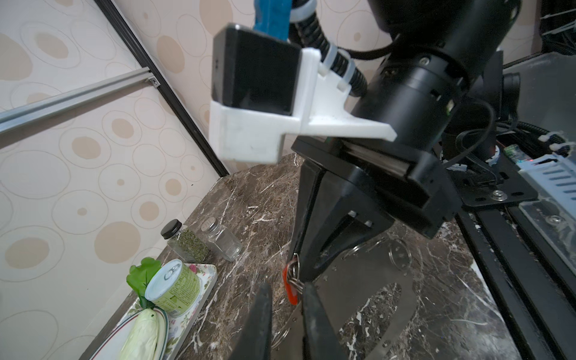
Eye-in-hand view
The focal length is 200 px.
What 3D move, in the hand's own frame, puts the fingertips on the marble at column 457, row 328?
16.8 cm right, 11.9 cm down and 5.1 cm forward, gripper frame.
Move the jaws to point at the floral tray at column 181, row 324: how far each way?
That's 18.1 cm left and 28.2 cm down.
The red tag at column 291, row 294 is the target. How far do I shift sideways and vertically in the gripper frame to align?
The sideways and vertical offset from the gripper's axis to the red tag at column 291, row 294 is 0.6 cm right and 5.6 cm down.
